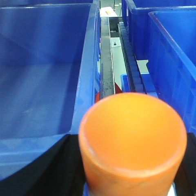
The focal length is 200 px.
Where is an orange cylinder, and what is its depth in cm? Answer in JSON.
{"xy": [133, 139], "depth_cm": 8.2}
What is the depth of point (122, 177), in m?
0.072
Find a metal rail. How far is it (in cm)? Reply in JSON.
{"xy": [107, 69], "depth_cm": 54.3}
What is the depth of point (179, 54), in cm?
32.3
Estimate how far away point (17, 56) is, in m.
0.556
